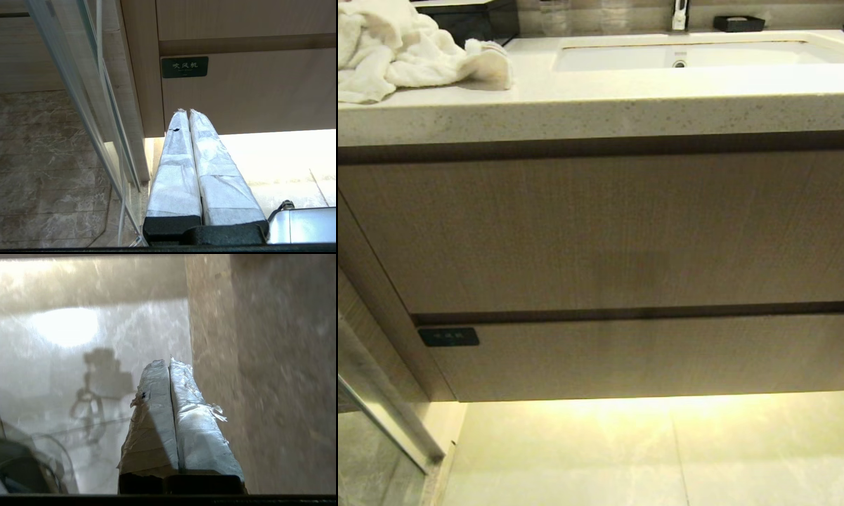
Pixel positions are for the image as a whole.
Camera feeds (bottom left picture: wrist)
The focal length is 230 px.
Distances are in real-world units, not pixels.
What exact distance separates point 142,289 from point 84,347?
0.24 m

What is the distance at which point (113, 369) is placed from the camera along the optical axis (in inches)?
26.11

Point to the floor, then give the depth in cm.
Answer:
(63,358), 60.5 cm

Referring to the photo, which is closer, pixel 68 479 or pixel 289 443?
pixel 289 443

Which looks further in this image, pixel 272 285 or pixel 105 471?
pixel 105 471

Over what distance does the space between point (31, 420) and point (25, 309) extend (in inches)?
11.92

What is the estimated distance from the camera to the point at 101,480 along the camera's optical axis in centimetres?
71.4

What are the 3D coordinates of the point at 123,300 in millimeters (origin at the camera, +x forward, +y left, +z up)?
(637, 127, 227)

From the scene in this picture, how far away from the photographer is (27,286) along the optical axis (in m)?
0.54

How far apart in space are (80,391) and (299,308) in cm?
55.4

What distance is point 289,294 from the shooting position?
0.39m

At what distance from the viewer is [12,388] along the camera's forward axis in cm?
57.1

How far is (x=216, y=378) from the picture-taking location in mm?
649

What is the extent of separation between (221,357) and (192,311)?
188 mm

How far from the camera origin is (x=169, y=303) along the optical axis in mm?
688

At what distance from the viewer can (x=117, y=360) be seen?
2.171 feet

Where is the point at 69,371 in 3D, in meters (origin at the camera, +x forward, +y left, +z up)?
(0.618, 0.279, 0.025)
